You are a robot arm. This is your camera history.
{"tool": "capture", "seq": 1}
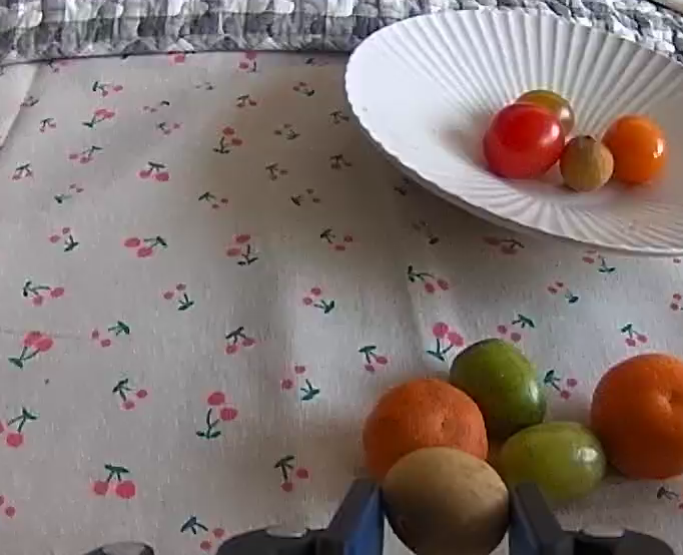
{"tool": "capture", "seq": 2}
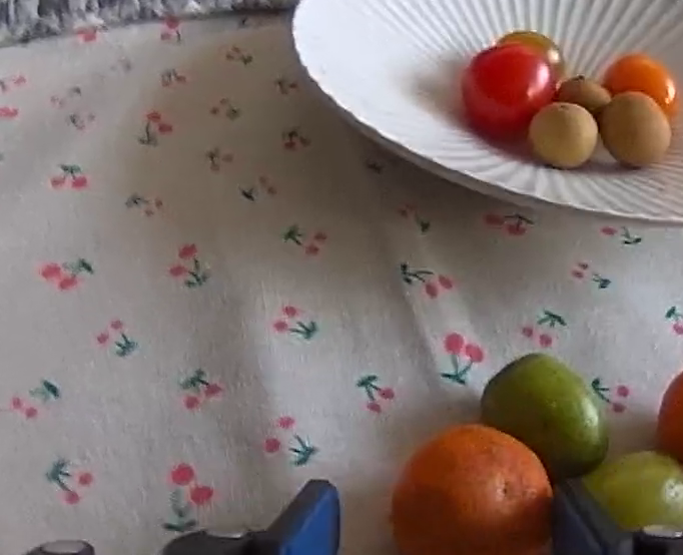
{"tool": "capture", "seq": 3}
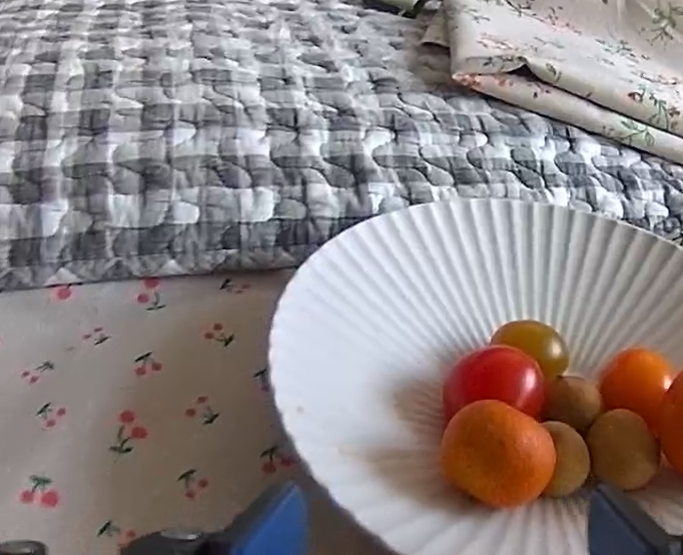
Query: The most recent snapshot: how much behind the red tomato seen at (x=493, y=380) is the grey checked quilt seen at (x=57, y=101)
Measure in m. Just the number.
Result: 0.099
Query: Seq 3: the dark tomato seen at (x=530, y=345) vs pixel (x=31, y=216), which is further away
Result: pixel (x=31, y=216)
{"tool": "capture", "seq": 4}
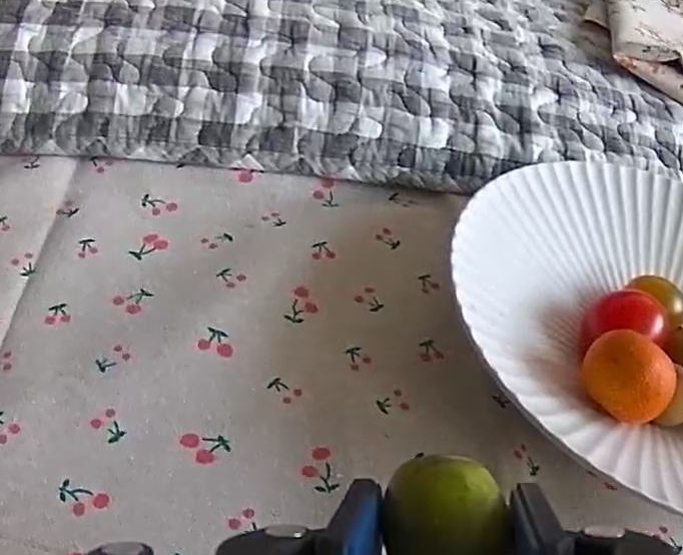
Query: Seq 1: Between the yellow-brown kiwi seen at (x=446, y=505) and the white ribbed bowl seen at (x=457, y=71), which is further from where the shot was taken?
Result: white ribbed bowl
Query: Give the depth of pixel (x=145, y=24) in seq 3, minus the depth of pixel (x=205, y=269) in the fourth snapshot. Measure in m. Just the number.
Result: 0.138
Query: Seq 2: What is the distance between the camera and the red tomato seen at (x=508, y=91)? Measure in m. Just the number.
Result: 0.272
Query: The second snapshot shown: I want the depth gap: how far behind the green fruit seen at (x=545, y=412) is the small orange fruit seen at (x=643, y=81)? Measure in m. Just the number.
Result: 0.102
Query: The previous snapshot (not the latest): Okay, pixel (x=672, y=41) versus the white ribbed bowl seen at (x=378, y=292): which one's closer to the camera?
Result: white ribbed bowl seen at (x=378, y=292)
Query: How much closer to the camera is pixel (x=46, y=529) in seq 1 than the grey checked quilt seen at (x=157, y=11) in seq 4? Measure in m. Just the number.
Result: 0.172
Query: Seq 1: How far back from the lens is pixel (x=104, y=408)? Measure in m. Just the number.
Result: 0.243
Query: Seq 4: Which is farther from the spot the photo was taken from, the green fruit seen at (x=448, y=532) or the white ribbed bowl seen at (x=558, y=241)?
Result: white ribbed bowl
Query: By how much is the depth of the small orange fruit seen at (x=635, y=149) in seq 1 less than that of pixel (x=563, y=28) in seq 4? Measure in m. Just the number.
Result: 0.131
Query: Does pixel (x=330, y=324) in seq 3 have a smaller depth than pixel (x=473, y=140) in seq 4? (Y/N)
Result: Y
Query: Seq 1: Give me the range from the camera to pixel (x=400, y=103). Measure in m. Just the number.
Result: 0.348
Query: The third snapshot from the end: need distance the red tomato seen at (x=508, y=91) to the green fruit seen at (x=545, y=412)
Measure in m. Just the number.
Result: 0.141
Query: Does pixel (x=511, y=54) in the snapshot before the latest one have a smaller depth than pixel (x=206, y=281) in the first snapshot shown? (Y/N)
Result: N
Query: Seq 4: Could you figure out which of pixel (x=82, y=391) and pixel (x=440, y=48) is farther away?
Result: pixel (x=440, y=48)
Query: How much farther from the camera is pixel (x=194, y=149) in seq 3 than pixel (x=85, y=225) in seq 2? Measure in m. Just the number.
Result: 0.102
